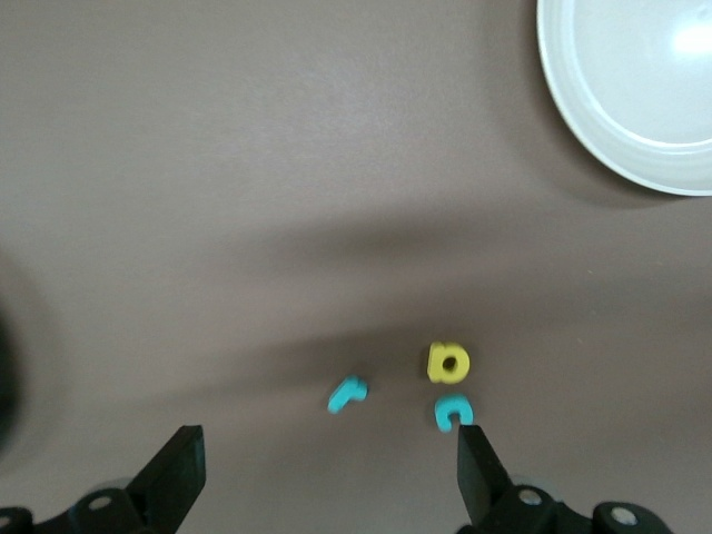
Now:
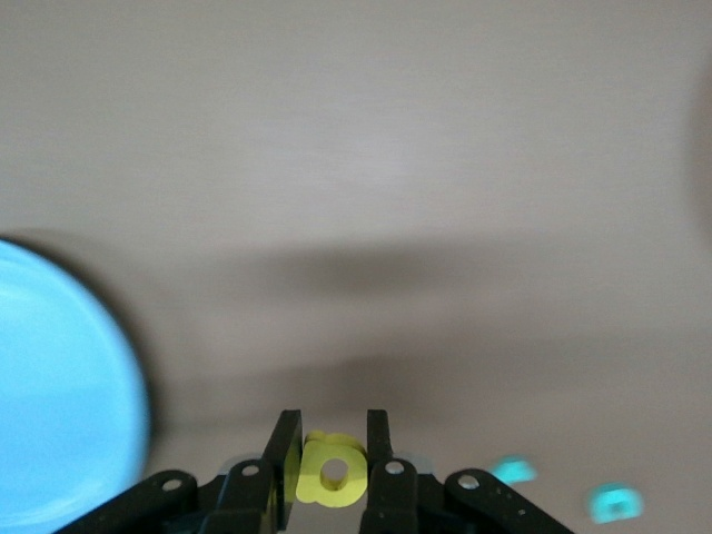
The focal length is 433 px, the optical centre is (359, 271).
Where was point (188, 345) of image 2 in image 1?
[32, 299]
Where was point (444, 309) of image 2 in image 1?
[262, 244]
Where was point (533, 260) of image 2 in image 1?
[339, 189]
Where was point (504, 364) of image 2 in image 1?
[327, 291]
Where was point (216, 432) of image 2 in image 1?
[73, 377]
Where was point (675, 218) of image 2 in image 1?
[474, 135]
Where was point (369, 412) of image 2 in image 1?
on the gripper
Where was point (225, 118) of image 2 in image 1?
[22, 79]
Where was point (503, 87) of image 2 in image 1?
[284, 20]
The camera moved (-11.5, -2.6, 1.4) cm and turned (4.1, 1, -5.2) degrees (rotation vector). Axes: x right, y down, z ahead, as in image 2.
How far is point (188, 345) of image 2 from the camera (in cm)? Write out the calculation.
In image 1: (32, 299)
Lens distortion: small
Corrected for the turn = (32, 299) rotated by (-4.1, -1, 5.2) degrees = (16, 300)
Parallax in x = 16 − 188 = -172 px
Pixels from centre = 16 − 359 = -343 px
Depth = (focal length × move right − pixels from centre × move ahead) ÷ parallax = (433 × (-11.5) − (-343) × 1.4) ÷ (-172) = (-4979.5 − (-480.2)) ÷ (-172) = -4499.3 ÷ (-172) = 26.2 cm
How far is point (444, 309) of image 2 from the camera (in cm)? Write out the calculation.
In image 1: (262, 244)
Lens distortion: small
Corrected for the turn = (262, 244) rotated by (-4.1, -1, 5.2) degrees = (256, 266)
Parallax in x = 256 − 444 = -188 px
Pixels from centre = 256 − 359 = -103 px
Depth = (focal length × move right − pixels from centre × move ahead) ÷ parallax = (433 × (-11.5) − (-103) × 1.4) ÷ (-188) = (-4979.5 − (-144.2)) ÷ (-188) = -4835.3 ÷ (-188) = 25.7 cm
